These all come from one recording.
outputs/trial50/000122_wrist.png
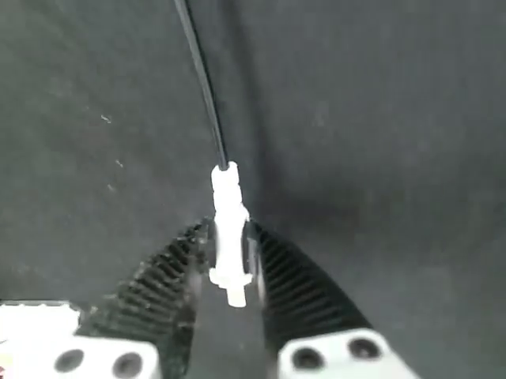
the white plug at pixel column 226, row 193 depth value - 12.3 cm.
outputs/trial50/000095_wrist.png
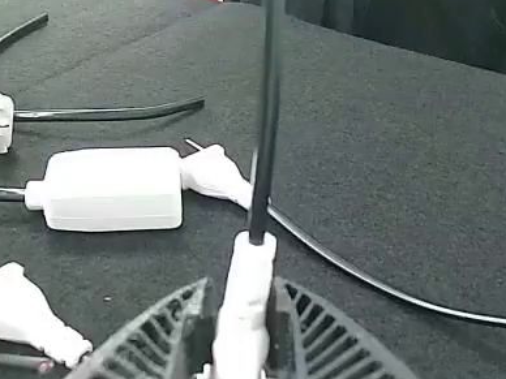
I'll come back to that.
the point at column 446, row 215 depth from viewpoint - 23.1 cm.
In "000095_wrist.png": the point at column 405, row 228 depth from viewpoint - 22.4 cm.
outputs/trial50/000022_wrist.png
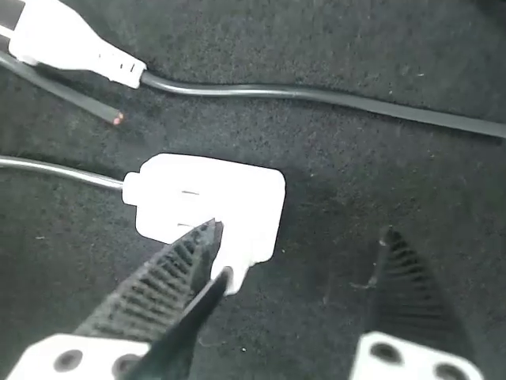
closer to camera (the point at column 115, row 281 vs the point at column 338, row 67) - The point at column 338, row 67.
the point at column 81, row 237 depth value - 13.2 cm.
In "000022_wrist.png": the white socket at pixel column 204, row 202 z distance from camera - 12.3 cm.
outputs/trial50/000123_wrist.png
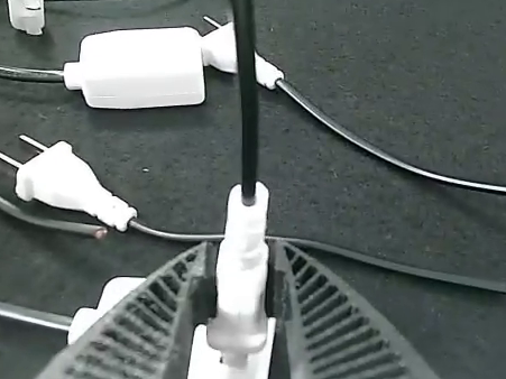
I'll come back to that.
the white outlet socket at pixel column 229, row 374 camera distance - 13.3 cm.
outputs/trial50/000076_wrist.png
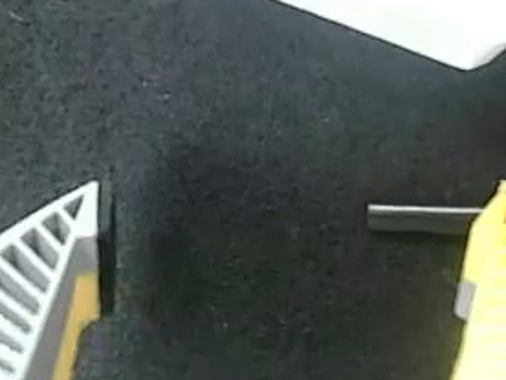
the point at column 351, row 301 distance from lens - 15.4 cm.
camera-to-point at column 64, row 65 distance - 15.9 cm.
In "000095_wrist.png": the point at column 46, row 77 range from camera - 29.4 cm.
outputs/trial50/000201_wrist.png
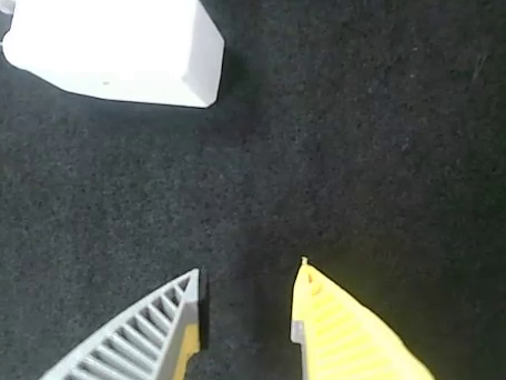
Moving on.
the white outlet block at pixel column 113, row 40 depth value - 15.2 cm.
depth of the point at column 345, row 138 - 17.2 cm.
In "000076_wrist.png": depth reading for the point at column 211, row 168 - 15.6 cm.
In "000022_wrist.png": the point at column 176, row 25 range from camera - 11.0 cm.
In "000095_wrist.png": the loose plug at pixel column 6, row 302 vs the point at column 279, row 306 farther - The loose plug at pixel column 6, row 302.
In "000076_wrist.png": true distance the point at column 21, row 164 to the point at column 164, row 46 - 3.7 cm.
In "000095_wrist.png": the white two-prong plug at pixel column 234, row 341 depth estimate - 12.2 cm.
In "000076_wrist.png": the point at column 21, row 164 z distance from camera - 16.0 cm.
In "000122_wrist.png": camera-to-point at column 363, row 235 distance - 14.3 cm.
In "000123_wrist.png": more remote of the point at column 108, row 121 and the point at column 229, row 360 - The point at column 108, row 121.
